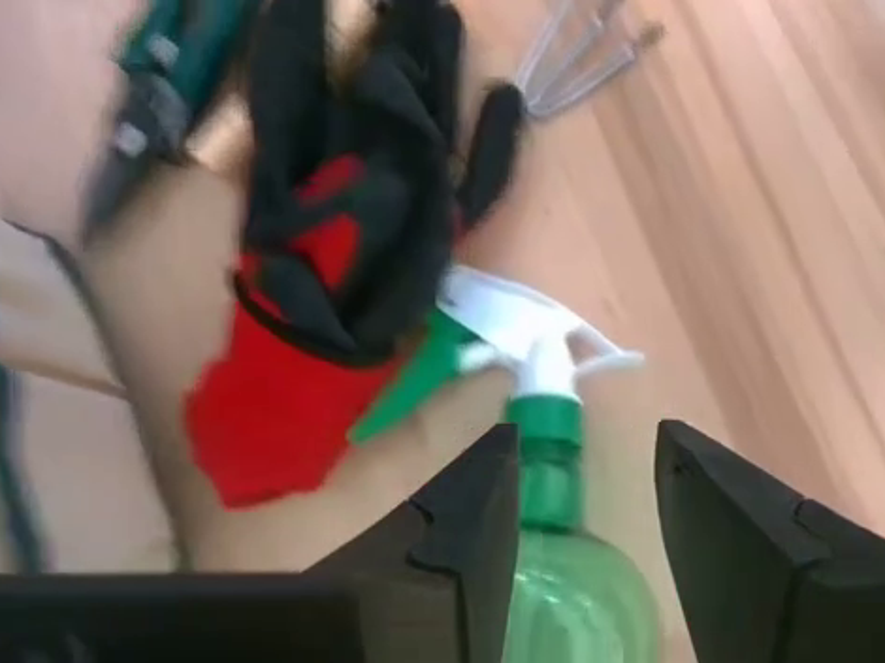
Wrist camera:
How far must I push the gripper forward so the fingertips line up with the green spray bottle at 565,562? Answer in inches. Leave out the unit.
2.0
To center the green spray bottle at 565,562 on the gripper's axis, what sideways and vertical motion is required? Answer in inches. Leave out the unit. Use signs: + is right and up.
(-0.1, -2.7)
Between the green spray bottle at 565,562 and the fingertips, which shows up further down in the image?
the green spray bottle at 565,562
